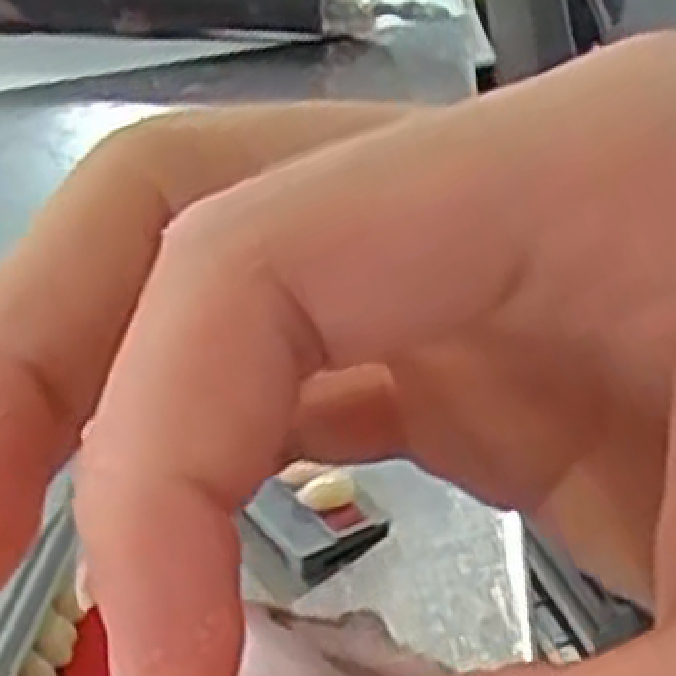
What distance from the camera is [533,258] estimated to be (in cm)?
11.3

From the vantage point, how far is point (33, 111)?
0.387 m

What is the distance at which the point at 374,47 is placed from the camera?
15.74 inches

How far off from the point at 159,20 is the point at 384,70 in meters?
0.069

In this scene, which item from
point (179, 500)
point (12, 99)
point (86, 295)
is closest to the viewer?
point (179, 500)

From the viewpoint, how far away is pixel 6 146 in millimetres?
373

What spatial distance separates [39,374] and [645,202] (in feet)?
0.185

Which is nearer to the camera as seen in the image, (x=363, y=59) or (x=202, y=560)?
(x=202, y=560)

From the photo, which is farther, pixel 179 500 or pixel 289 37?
pixel 289 37

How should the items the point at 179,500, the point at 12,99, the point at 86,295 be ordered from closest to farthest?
the point at 179,500 < the point at 86,295 < the point at 12,99

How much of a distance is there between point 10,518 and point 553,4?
1.893ft

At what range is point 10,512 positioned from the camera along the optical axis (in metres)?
0.122

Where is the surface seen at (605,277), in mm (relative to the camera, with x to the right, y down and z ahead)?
(23, -5, 114)

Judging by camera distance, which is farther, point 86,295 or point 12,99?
point 12,99

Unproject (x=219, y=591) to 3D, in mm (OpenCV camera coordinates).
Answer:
(-10, 21, 107)

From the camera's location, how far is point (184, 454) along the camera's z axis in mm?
106

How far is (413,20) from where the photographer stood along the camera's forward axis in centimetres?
39.3

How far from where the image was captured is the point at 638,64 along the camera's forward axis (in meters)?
0.122

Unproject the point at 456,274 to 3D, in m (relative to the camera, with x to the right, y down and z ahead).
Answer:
(0.010, -0.005, 0.113)

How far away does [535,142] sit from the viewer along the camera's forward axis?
0.116 m

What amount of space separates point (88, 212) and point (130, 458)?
1.24 inches
